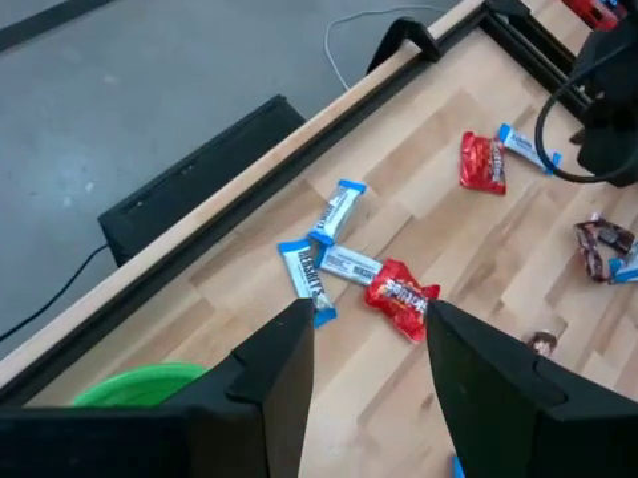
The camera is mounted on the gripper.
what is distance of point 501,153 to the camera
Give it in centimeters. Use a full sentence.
From the viewpoint of this photo, point 501,153 is 56.3 centimeters away.
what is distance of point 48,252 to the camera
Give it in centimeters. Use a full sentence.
From the viewpoint of this photo, point 48,252 is 119.6 centimeters away.
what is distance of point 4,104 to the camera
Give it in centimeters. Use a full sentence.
From the viewpoint of this photo, point 4,104 is 130.6 centimeters away.
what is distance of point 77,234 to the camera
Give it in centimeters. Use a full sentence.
From the viewpoint of this photo, point 77,234 is 122.7 centimeters away.
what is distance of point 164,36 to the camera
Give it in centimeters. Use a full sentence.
From the viewpoint of this photo, point 164,36 is 149.7 centimeters away.
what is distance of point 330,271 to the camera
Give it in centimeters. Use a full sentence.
From the viewpoint of this photo, point 330,271 is 46.7 centimeters away.
